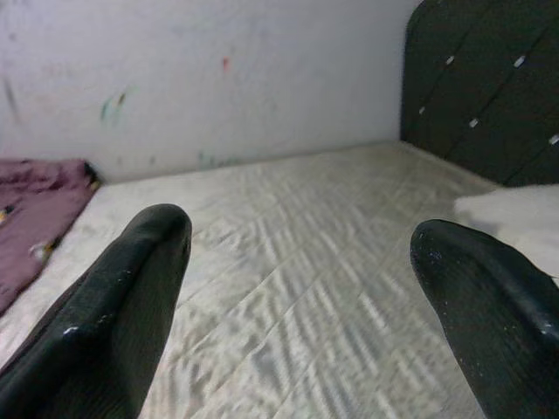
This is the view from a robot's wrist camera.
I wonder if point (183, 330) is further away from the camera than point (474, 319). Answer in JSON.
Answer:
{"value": true}
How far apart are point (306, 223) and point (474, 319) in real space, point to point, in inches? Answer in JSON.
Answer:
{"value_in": 34.2}
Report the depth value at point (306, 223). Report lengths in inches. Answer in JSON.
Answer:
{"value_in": 37.2}
